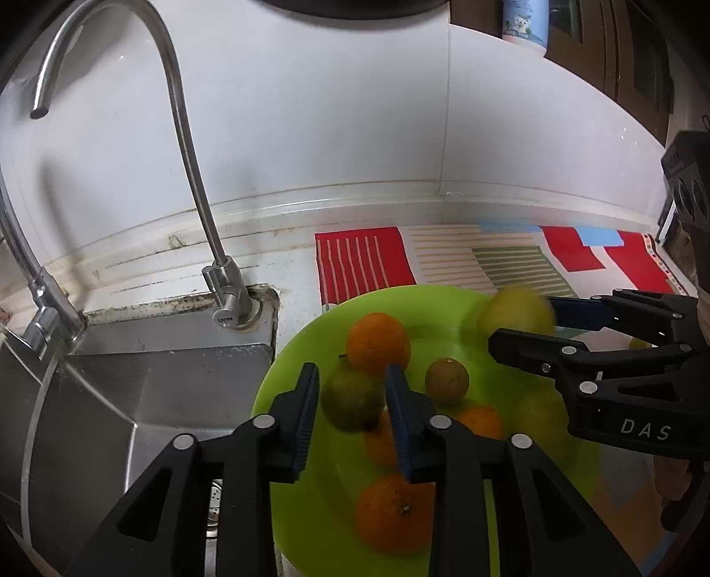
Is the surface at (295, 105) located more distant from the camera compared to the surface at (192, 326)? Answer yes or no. No
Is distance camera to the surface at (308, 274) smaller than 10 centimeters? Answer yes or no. No
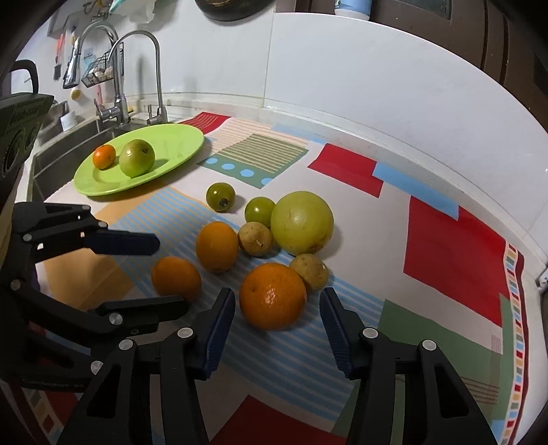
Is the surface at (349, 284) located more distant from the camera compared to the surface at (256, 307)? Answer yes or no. Yes
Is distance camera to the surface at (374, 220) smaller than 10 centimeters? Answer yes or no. No
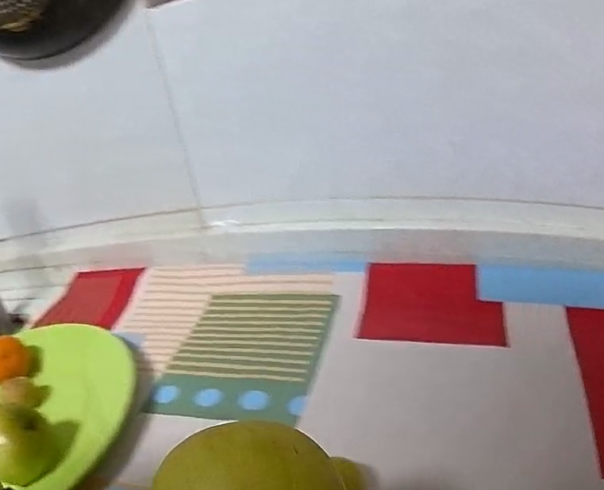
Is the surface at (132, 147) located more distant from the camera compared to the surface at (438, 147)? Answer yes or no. Yes
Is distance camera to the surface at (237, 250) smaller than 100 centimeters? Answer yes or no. Yes
